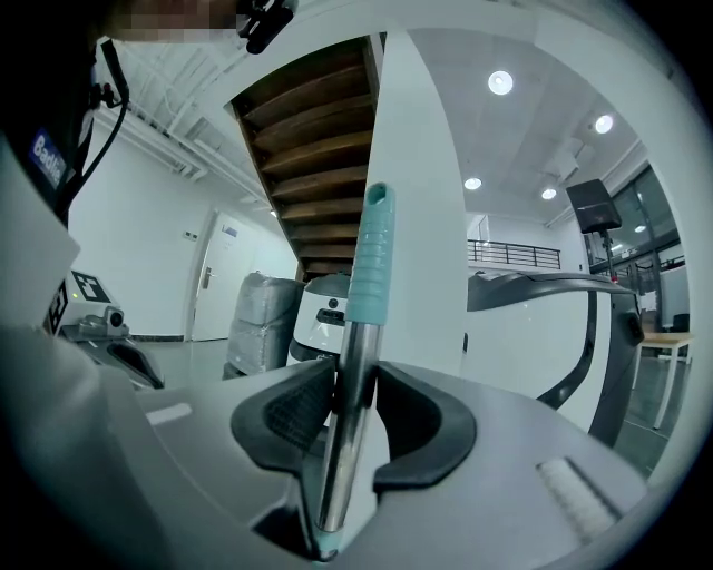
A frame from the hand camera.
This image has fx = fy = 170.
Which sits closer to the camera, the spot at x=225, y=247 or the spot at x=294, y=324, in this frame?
the spot at x=294, y=324
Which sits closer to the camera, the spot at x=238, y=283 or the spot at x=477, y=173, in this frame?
the spot at x=238, y=283
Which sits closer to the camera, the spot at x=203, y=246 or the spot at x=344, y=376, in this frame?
the spot at x=344, y=376
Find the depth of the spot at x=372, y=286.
0.10 m
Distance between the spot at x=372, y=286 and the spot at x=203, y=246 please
2.92 m
